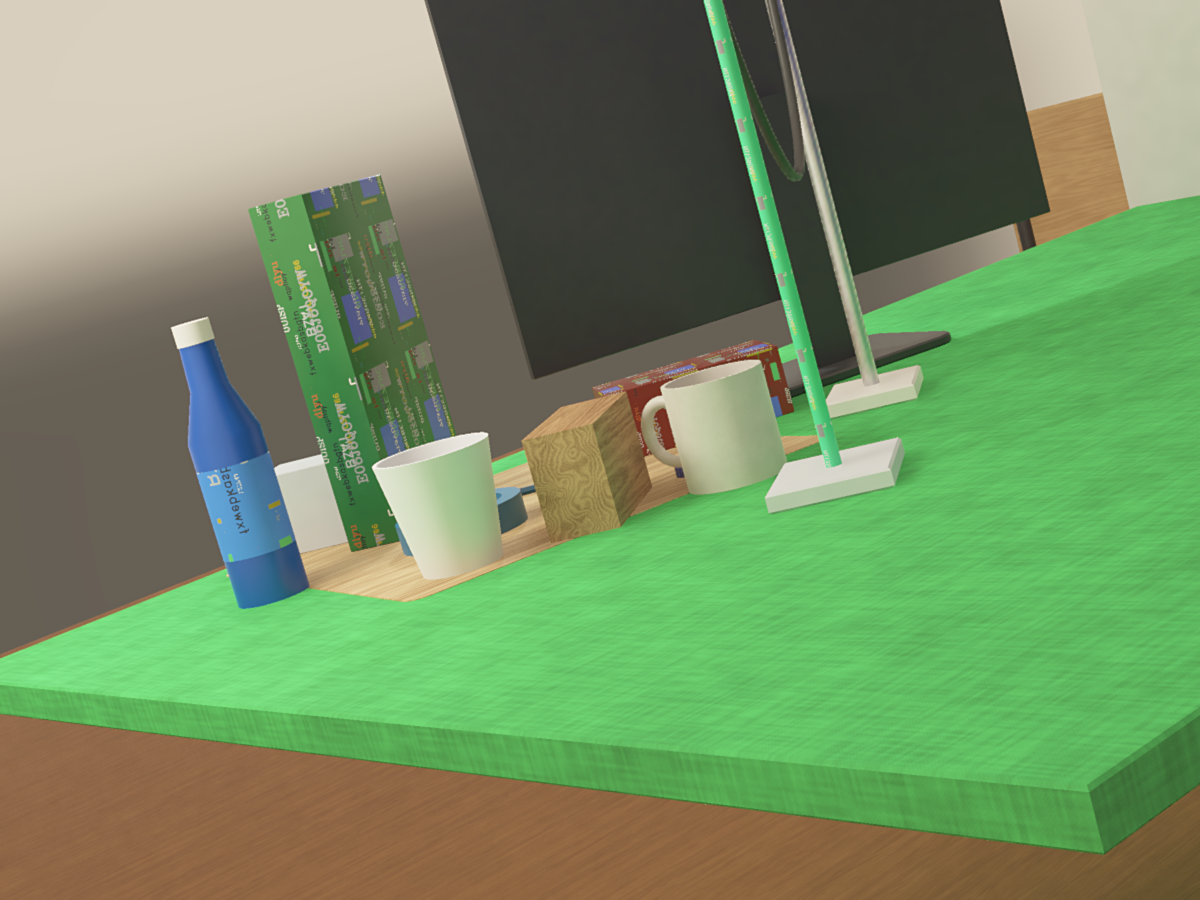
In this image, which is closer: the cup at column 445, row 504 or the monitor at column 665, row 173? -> the cup
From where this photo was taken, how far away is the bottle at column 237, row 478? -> ~5.2 feet
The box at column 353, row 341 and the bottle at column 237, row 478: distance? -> ~0.6 feet
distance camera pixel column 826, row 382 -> ~6.3 feet
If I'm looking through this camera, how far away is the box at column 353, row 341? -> ~5.6 feet
